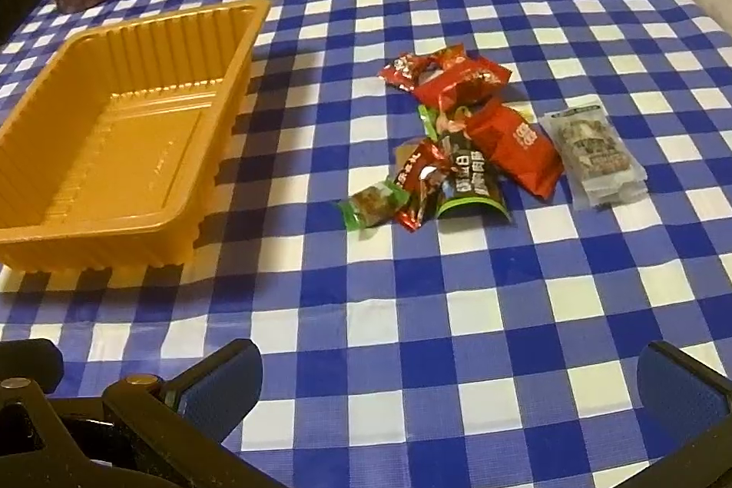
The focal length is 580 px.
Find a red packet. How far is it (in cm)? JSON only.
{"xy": [496, 128], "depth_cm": 35.8}
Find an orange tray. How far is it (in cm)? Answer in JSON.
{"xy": [99, 170], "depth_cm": 41.4}
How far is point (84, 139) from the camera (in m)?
0.445
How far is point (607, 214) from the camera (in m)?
0.354
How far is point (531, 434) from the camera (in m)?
0.257
